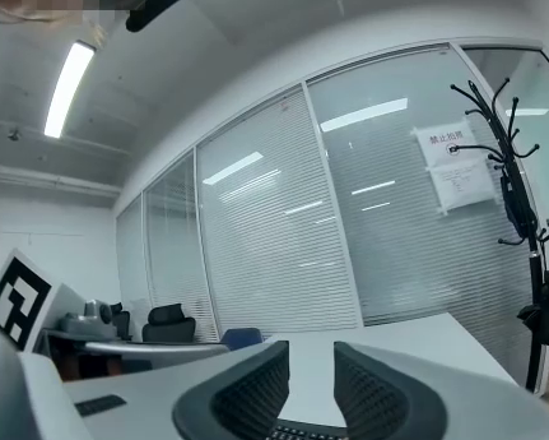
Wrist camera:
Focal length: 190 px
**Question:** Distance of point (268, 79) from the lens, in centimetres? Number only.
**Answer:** 146.3

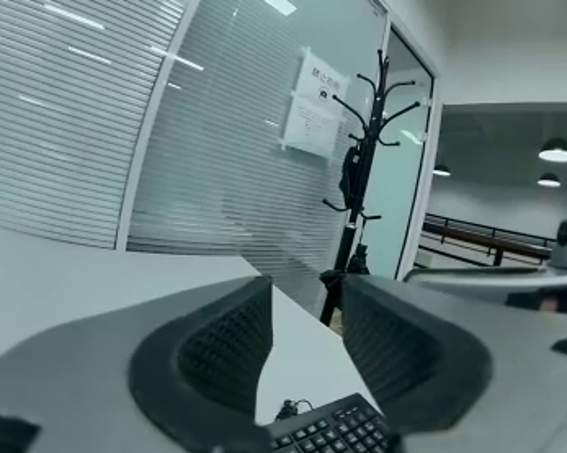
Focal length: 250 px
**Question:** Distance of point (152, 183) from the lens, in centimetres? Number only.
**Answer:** 78.9

